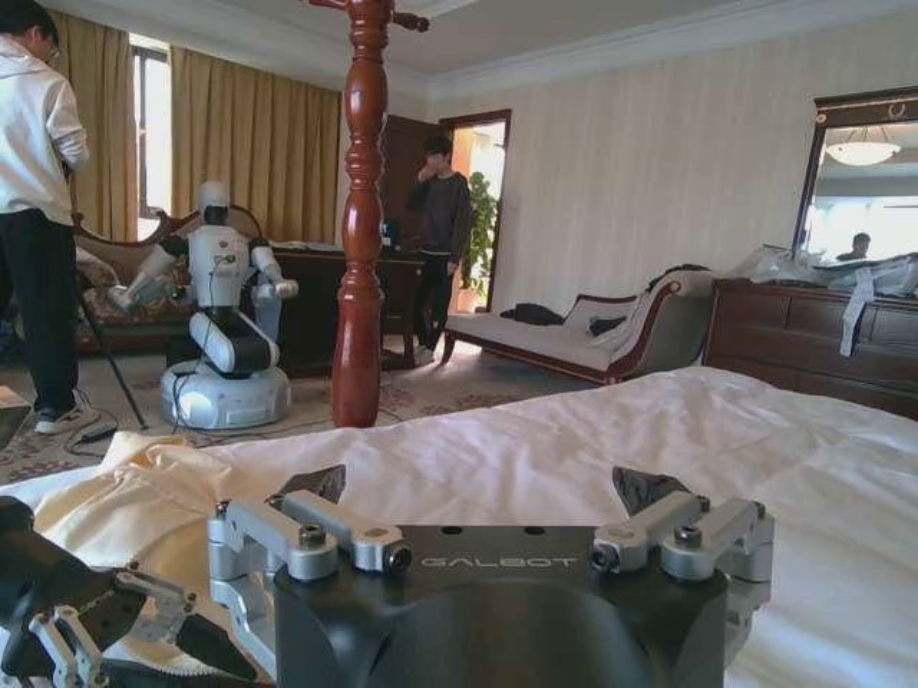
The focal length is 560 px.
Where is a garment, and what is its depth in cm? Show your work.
Location: (43, 135)
Edges: (44, 63), (44, 212)
Size in pixels = 212 - 63 = 149 px
True size ≈ 53.8 cm
Distance = focal length · true size / size in pixels = 560 · 53.8 / 149 = 202.2 cm
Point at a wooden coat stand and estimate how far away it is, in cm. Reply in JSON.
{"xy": [355, 376], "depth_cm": 110.7}
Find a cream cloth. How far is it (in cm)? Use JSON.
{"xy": [145, 508], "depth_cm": 54.5}
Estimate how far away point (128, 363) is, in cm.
347.5
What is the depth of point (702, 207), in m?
3.62
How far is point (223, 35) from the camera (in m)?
4.17
